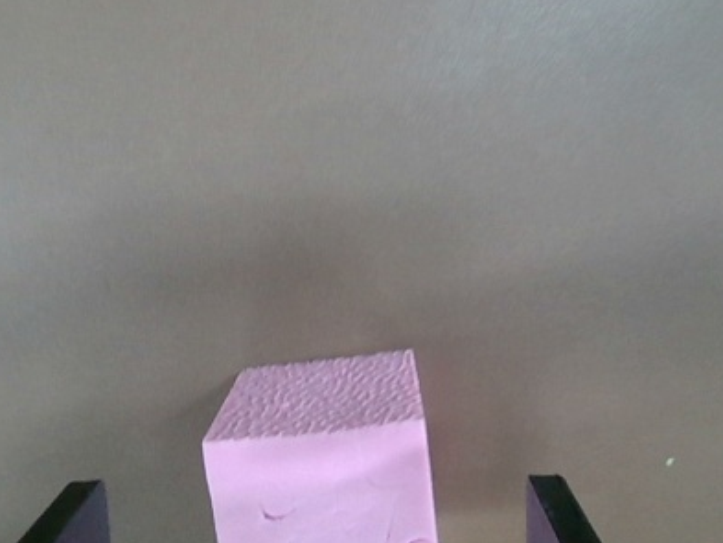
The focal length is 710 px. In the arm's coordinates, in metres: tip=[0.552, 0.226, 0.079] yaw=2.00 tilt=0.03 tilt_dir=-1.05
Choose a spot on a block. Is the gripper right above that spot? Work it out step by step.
Block: pixel (317, 457)
Spot straight below the gripper: (326, 446)
Gap right in the image: about -0.003 m
Gap up in the image: about -0.003 m
Image right, in the arm's axes = (cos(yaw), sin(yaw)) = (cos(2.00), sin(2.00)) = (-0.416, 0.909)
Image up, in the arm's axes = (-sin(yaw), cos(yaw)) = (-0.909, -0.416)
Move = gap right * image right + gap up * image up = -0.003 * (-0.416, 0.909) + (-0.003) * (-0.909, -0.416) = (0.004, -0.001) m
New position = tip + move = (0.552, 0.226) + (0.004, -0.001) = (0.556, 0.225) m
Distance to move = sqrt(0.004^2 + (-0.001)^2) = 0.004 m
Lined up (within 0.02 m)? 0.004 < 0.02, so yes
